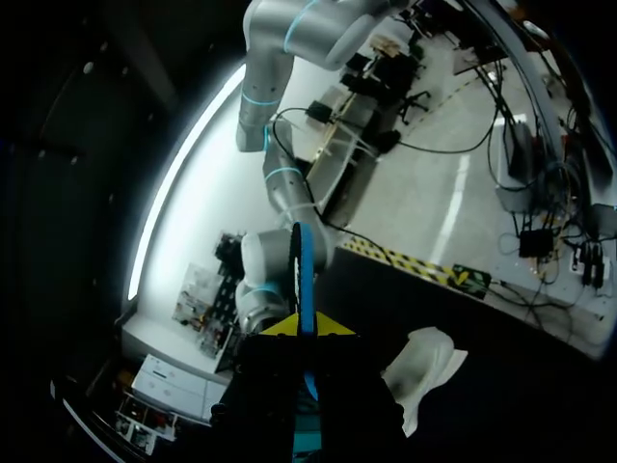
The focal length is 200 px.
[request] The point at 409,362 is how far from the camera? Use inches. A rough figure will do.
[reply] Approx. 10 inches
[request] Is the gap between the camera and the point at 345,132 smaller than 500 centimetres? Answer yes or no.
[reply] Yes
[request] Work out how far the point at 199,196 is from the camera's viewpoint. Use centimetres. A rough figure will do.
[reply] Approx. 271 centimetres
